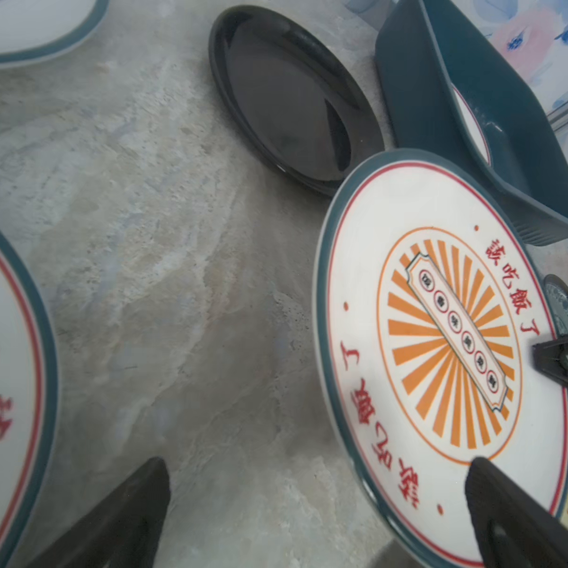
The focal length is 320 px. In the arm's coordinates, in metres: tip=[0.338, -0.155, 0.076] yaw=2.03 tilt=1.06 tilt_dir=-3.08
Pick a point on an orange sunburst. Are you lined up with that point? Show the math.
Orange sunburst: at (439, 344)
Where the gripper would land, going straight down: (241, 465)
Error right in the picture ≈ 0.070 m
Error up in the picture ≈ 0.048 m
Picture right, in the arm's axes = (cos(yaw), sin(yaw)) = (cos(2.03), sin(2.03)) = (-0.443, 0.896)
Picture up, in the arm's axes = (-sin(yaw), cos(yaw)) = (-0.896, -0.443)
Move = error right × picture right + error up × picture up = 0.070 × (-0.443, 0.896) + 0.048 × (-0.896, -0.443) = (-0.074, 0.041) m
New position = tip + move = (0.338, -0.155) + (-0.074, 0.041) = (0.264, -0.114) m
Distance to move = √((-0.074)² + 0.041²) = 0.085 m
Lined up (within 0.02 m)? 0.085 ≥ 0.02, so no
